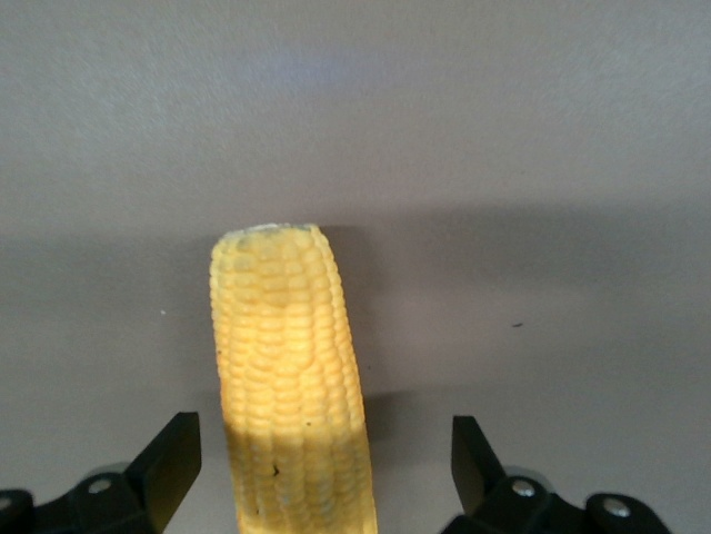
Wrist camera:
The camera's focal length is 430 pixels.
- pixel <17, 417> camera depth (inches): 6.9
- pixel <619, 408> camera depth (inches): 6.8
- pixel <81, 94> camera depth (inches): 5.9
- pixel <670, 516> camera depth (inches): 7.2
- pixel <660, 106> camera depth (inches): 5.8
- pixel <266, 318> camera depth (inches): 4.8
